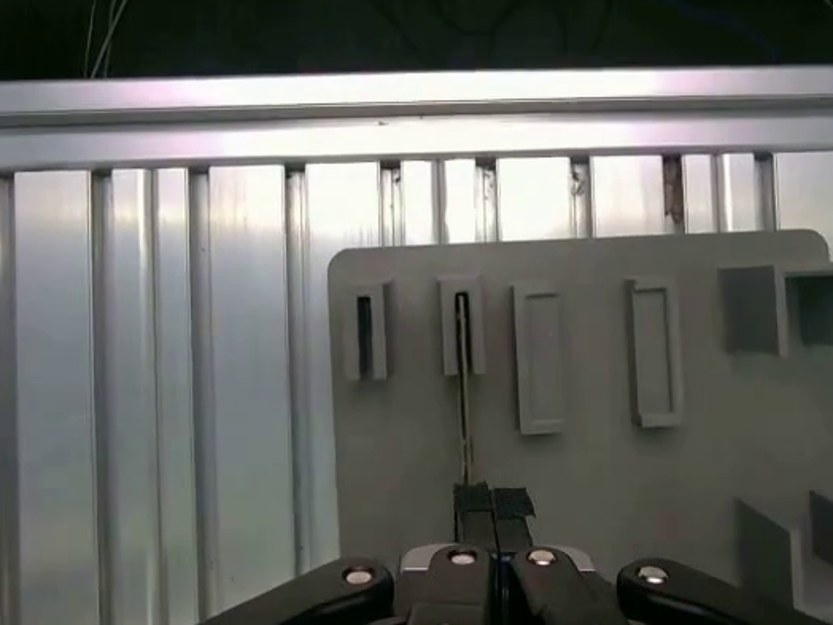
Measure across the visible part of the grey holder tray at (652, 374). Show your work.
Actual size ≈ 13.3 cm
Edges: (603, 238), (617, 567)
Size in pixels = sqrt((617 - 603)^2 + (567 - 238)^2) = 329 px
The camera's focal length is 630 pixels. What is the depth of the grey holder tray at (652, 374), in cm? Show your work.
Distance from the camera = focal length * actual size / size in pixels = 630 * 13.3 / 329 = 25.5 cm
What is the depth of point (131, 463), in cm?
25.6
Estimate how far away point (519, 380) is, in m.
0.245
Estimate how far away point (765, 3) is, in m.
1.121
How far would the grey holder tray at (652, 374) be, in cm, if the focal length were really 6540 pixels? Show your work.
Distance from the camera = focal length * actual size / size in pixels = 6540 * 13.3 / 329 = 264.4 cm
